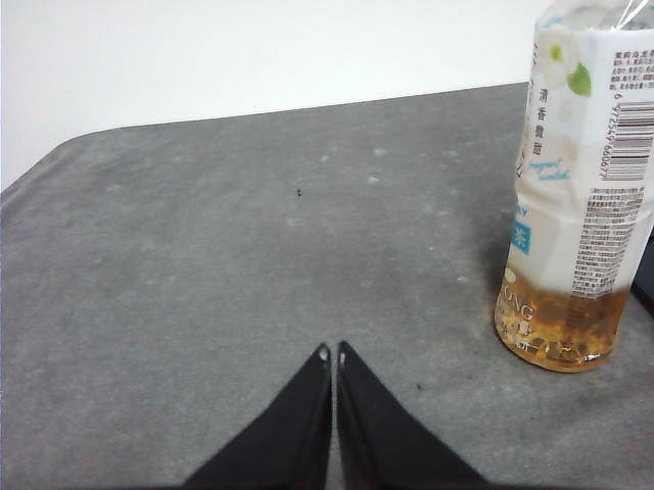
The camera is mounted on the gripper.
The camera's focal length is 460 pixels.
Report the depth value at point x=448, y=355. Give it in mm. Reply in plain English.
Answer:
Roughly 268 mm from the viewpoint.
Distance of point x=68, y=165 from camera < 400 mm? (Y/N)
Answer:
N.
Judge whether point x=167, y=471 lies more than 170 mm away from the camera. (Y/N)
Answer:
Y.
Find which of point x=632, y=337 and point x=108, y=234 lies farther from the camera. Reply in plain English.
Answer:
The farther one is point x=108, y=234.
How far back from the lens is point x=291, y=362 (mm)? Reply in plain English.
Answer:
That's 275 mm.
